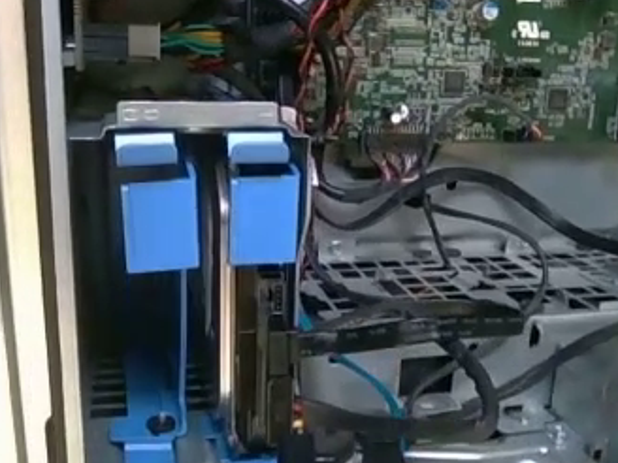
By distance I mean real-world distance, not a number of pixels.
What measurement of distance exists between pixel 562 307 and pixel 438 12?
0.149m

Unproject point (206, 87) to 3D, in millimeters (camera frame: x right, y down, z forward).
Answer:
(-41, -58, 299)

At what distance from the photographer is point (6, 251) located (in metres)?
0.344

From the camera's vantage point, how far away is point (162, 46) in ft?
0.876

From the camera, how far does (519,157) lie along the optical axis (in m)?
0.405

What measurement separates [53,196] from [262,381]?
9.0cm

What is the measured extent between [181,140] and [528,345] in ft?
0.618

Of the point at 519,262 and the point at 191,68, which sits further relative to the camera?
the point at 519,262

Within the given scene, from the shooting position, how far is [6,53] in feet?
1.065

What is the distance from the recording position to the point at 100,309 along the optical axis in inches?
13.29

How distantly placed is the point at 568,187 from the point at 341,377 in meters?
0.192

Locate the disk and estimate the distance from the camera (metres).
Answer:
(249, 341), 0.231 metres

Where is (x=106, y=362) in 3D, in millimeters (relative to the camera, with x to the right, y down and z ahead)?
(-85, 55, 310)

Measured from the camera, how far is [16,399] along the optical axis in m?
0.361

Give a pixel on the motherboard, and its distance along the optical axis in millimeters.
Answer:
[526, 4], 369 millimeters

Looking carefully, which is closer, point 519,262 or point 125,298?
point 125,298

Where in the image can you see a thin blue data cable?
(387, 399)

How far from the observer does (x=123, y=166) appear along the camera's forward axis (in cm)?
20.3

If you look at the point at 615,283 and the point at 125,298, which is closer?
the point at 125,298

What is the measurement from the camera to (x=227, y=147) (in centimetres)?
20.9
